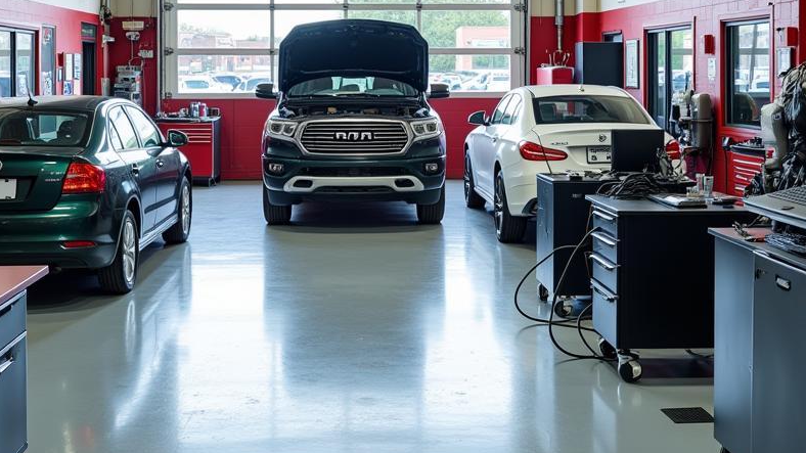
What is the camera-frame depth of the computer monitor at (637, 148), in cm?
541.4
